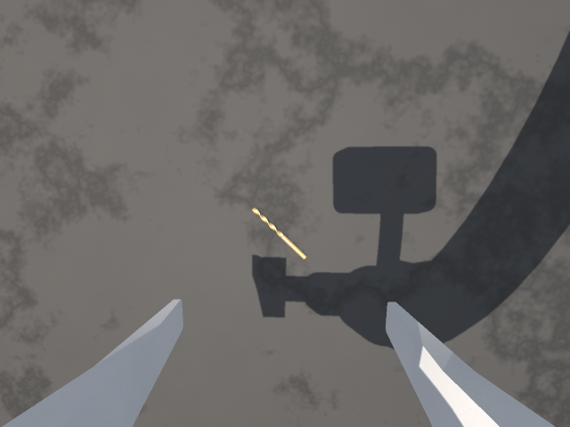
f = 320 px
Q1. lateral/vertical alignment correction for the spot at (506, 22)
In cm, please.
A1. right: 16.6 / up: 17.3

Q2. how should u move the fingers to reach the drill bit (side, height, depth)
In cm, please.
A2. left: 0.4 / up: 0.9 / forward: 11.9

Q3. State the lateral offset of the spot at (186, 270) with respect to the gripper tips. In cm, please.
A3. left: 8.7

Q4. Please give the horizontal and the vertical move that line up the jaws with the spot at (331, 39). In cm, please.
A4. right: 3.6 / up: 16.3

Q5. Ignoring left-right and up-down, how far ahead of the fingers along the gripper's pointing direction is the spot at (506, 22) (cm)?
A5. 12.1

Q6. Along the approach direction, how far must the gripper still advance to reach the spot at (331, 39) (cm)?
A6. 12.8

